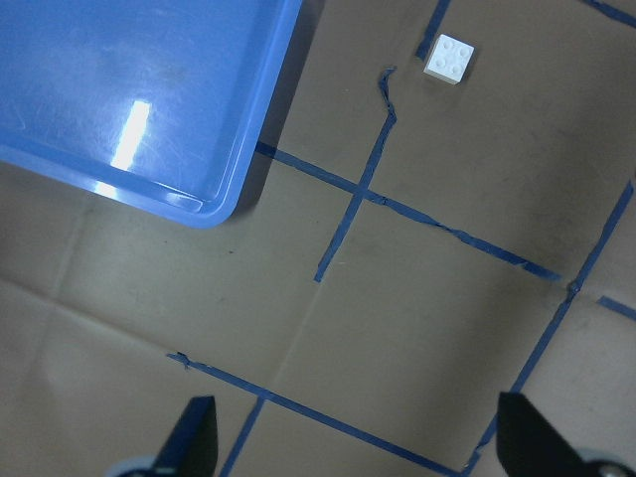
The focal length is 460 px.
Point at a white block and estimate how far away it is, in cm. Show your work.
Location: (449, 59)
Edges: (432, 52), (466, 67)
Apparent span = √((466 - 432)² + (67 - 52)²) = 37 px
Physical span ≈ 3.4 cm
Distance from the camera = focal length · physical span / apparent span = 460 · 3.4 / 37 = 42.3 cm
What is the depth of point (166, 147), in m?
0.452
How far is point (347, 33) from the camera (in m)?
0.427
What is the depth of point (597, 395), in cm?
48.2
